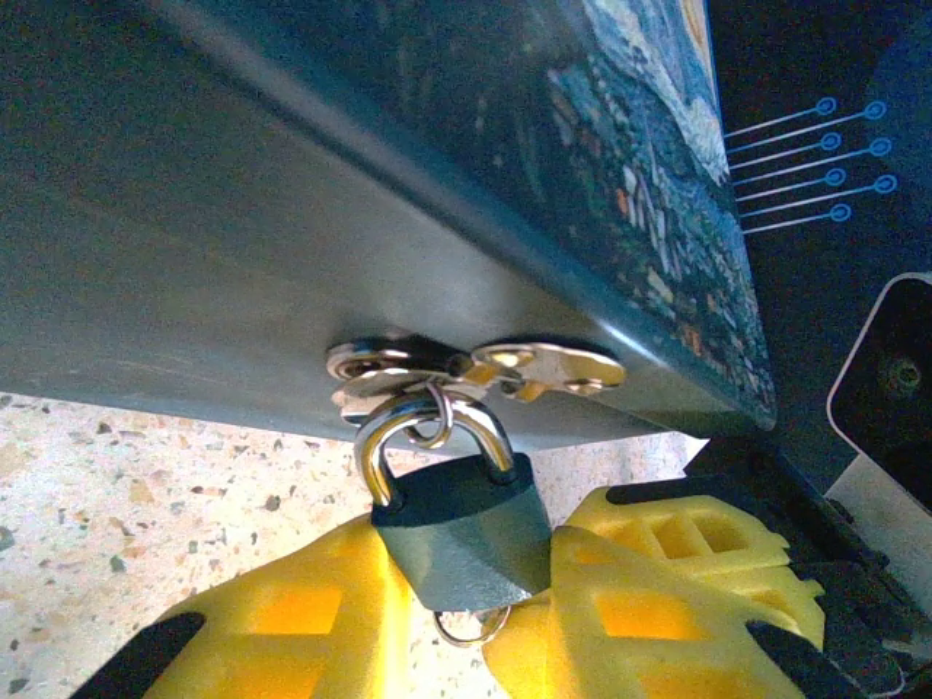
- I'm about to grab the padlock at 460,523. How wide is it? Give it in centimetres. No need to be exact. Reply in plain English.
- A gripper closing on the padlock at 460,523 needs an opening of about 2 cm.
- Need depth of the padlock at 460,523 from the camera. Give it in centimetres. No need to be exact. Reply in plain English.
- The depth of the padlock at 460,523 is 8 cm.
